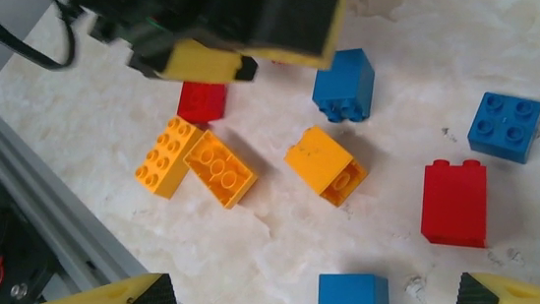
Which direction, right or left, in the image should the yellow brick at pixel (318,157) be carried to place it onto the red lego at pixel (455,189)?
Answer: right
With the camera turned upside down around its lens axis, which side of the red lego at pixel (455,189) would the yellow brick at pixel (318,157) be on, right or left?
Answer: right
